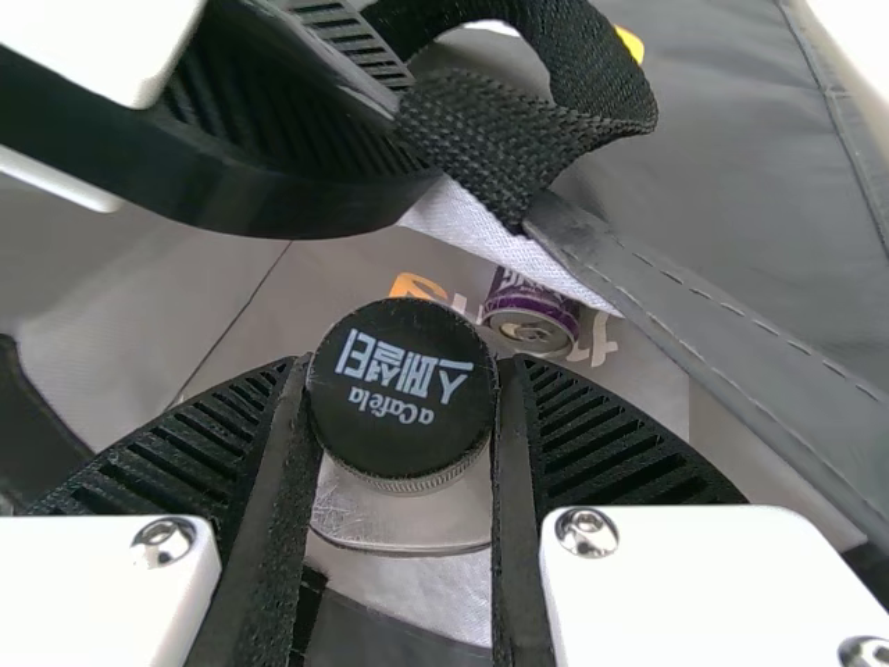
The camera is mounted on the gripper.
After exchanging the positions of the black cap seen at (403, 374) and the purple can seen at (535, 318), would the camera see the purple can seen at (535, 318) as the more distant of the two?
no
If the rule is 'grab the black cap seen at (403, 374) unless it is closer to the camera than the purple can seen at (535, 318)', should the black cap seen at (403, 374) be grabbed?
no
